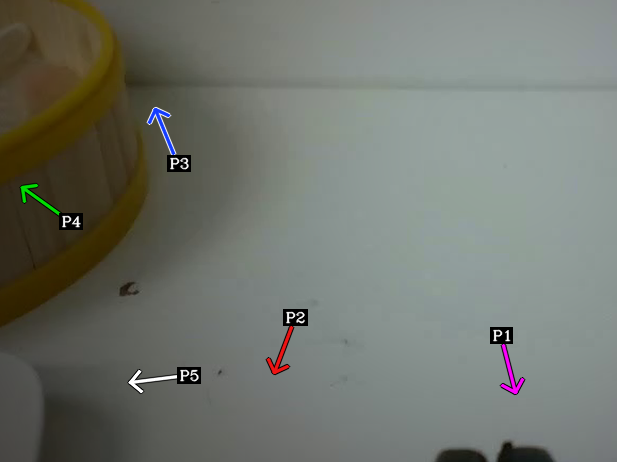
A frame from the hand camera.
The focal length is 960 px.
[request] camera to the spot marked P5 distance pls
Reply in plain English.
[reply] Depth: 394 millimetres.
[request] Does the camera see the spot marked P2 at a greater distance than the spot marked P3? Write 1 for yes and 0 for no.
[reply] 0
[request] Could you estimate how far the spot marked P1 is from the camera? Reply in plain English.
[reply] The depth is 357 millimetres.
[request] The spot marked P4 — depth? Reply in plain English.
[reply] I'd say 416 millimetres.
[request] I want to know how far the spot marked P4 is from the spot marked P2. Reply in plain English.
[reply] Just about 127 millimetres.
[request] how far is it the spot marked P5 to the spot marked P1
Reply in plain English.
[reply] roughly 151 millimetres
